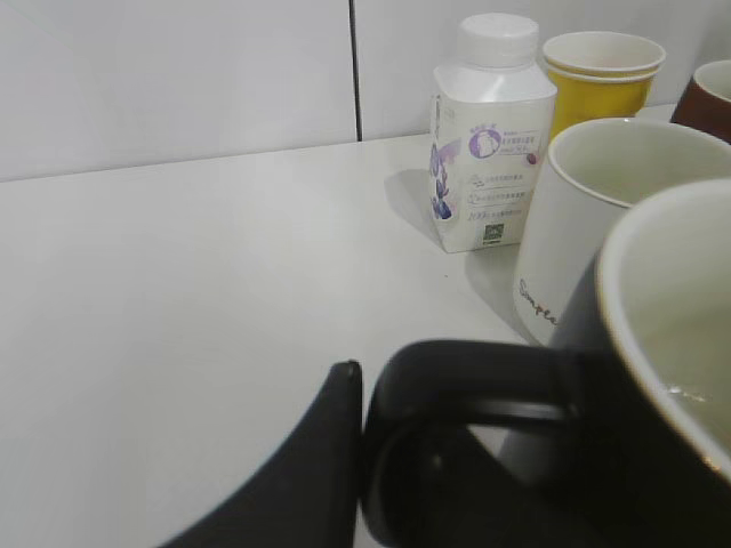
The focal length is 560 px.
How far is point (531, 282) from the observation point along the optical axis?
26.1 centimetres

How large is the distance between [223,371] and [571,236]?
166 mm

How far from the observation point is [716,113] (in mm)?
286

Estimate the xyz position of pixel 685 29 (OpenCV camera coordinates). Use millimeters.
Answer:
(256, -181, 453)

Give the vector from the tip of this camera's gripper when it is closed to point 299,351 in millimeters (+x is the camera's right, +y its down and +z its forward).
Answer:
(-35, 11, 152)

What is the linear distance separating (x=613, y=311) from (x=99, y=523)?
205 mm

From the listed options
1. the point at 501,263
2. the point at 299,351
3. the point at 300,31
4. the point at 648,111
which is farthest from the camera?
the point at 648,111

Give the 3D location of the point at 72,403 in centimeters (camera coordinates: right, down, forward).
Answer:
(-13.0, 6.6, 25.2)

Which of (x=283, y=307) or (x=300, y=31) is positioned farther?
(x=300, y=31)

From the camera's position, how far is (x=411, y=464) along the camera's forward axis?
0.283 feet

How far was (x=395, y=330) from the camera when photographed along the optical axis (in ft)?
0.921

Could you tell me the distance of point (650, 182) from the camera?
267 millimetres

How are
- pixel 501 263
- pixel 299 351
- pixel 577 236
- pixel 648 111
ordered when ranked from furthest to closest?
1. pixel 648 111
2. pixel 501 263
3. pixel 299 351
4. pixel 577 236

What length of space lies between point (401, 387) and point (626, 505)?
34 mm

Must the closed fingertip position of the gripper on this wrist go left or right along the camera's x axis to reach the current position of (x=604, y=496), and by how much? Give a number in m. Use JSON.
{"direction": "right", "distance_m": 0.030}

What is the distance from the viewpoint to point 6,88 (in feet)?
1.266

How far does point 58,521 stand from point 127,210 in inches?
8.67

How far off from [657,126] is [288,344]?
7.88 inches

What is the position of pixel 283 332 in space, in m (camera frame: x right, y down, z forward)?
(-0.041, 0.039, 0.282)

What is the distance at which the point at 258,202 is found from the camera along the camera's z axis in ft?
1.258

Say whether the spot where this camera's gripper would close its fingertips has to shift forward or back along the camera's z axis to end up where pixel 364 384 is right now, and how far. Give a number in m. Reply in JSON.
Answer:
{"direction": "forward", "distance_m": 0.134}

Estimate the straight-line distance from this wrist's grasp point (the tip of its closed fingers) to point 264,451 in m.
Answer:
0.125

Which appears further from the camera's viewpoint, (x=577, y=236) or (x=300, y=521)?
(x=577, y=236)

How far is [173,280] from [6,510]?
13.8cm

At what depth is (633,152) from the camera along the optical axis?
265 millimetres

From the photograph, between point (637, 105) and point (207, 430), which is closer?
point (207, 430)

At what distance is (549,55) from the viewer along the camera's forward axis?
34.6 cm
